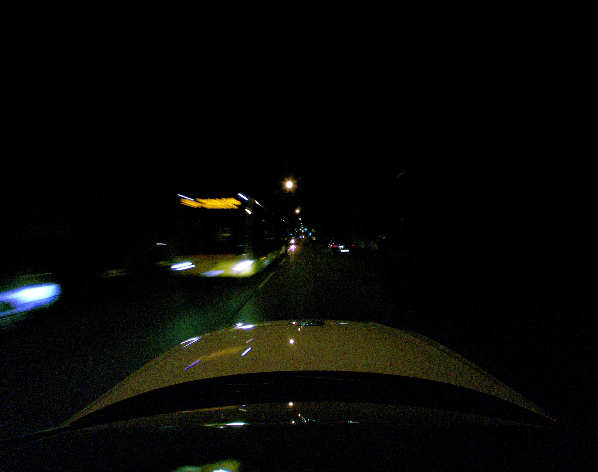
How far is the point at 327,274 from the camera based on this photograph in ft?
30.1

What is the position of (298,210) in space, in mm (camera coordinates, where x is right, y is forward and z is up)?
(-1332, 59564, 6281)

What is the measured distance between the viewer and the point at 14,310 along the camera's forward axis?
154 inches

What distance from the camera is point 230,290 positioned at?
263 inches

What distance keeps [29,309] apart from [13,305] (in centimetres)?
31

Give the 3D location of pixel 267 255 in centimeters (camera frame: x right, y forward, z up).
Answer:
(-168, 1043, -94)

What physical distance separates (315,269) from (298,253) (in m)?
9.75

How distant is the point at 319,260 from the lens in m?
14.5

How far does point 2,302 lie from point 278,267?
331 inches

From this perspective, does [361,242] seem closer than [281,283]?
No

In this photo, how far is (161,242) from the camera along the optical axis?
13.4 m

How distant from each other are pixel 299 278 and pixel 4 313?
6709mm

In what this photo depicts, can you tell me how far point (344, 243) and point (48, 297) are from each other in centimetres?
1367

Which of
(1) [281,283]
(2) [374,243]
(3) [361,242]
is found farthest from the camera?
(3) [361,242]

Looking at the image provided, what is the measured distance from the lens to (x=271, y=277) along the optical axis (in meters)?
8.45

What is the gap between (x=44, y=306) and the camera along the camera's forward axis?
442 centimetres

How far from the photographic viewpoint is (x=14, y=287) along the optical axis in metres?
3.91

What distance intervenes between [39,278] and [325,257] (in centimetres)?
1386

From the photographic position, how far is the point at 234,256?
771 centimetres

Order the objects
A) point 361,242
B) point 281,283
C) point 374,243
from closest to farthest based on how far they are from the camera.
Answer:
point 281,283 → point 374,243 → point 361,242

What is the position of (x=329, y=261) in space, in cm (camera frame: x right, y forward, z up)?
(156, 1348, -159)
